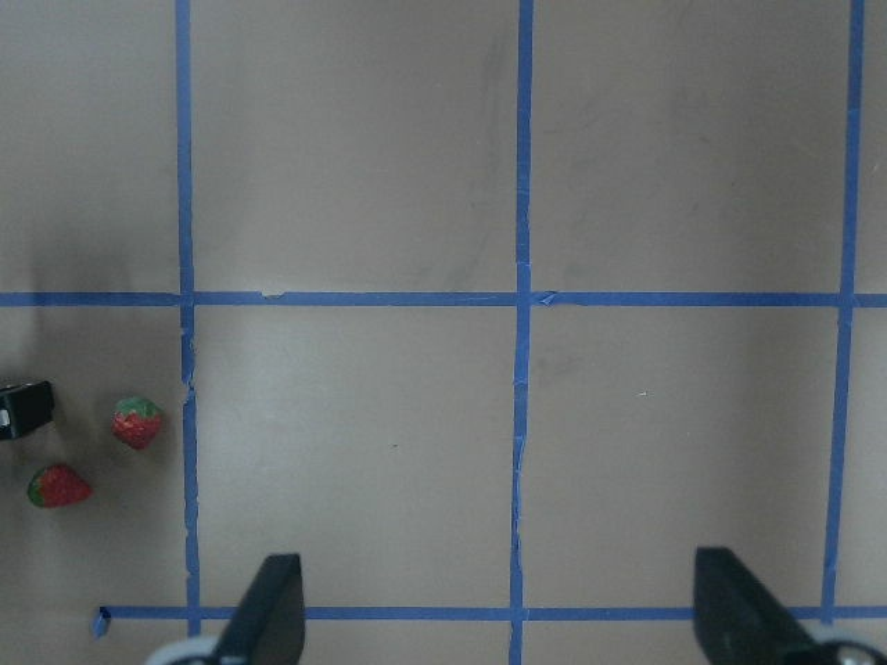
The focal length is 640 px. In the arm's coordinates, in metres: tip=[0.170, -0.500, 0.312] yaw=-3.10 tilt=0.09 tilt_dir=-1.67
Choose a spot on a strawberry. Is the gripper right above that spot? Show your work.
Strawberry: pixel (53, 488)
Spot straight below the gripper: (462, 408)
Offset right in the picture ≈ -0.287 m
Offset up in the picture ≈ -0.045 m
Picture right, in the arm's axes = (cos(yaw), sin(yaw)) = (cos(-3.10), sin(-3.10)) = (-0.999, -0.042)
Picture up, in the arm's axes = (-sin(yaw), cos(yaw)) = (0.042, -0.999)
Move = offset right * picture right + offset up * picture up = -0.287 * (-0.999, -0.042) + (-0.045) * (0.042, -0.999) = (0.285, 0.057) m
Goal = tip + move = (0.170, -0.500) + (0.285, 0.057) = (0.455, -0.443) m
Length of the move = sqrt(0.285^2 + 0.057^2) = 0.291 m
Lined up (within 0.02 m)? 0.291 >= 0.02, so no
